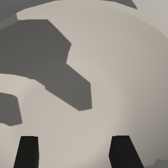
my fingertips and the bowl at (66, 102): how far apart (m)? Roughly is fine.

0.03 m.

